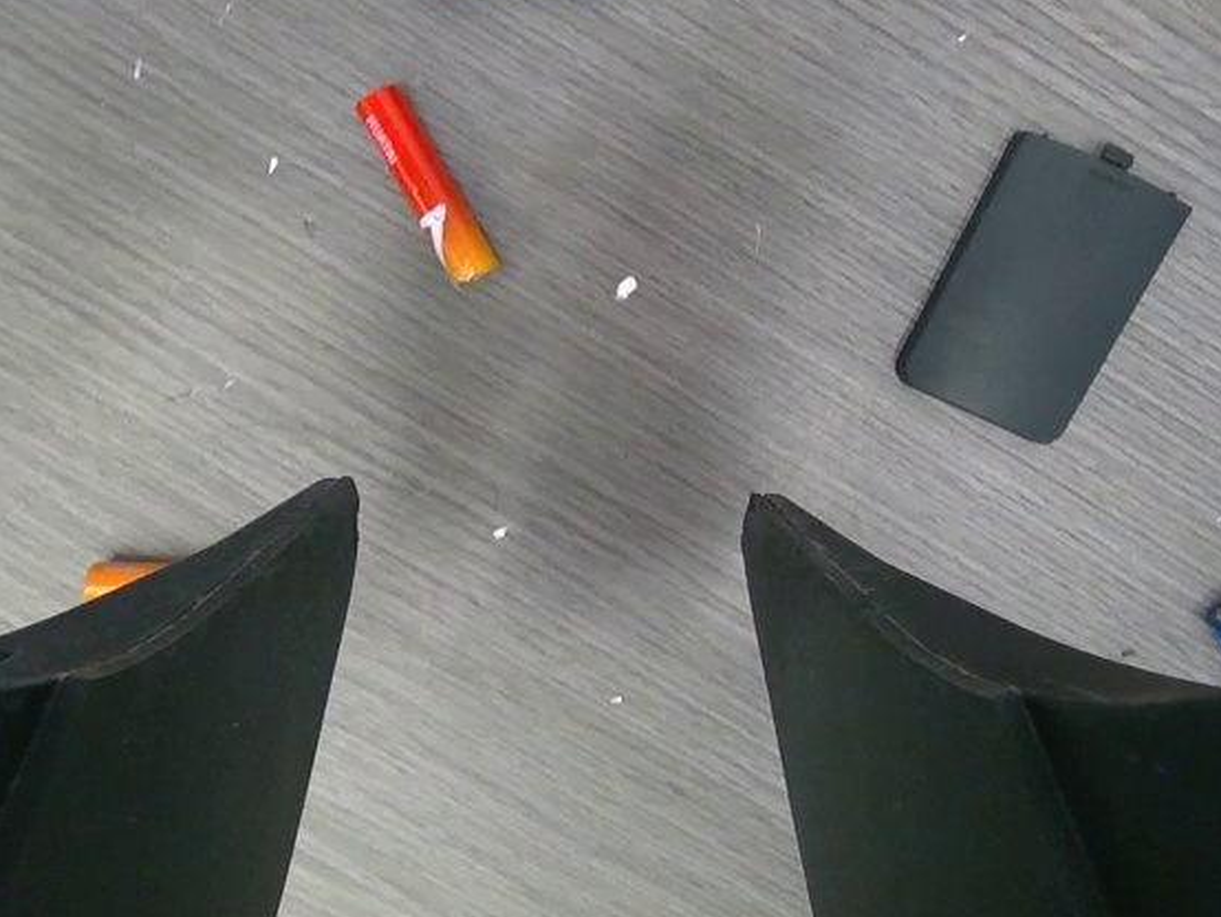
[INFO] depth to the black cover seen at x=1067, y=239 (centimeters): 17.3
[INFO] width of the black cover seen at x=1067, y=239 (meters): 0.038
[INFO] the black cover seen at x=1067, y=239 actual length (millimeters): 58
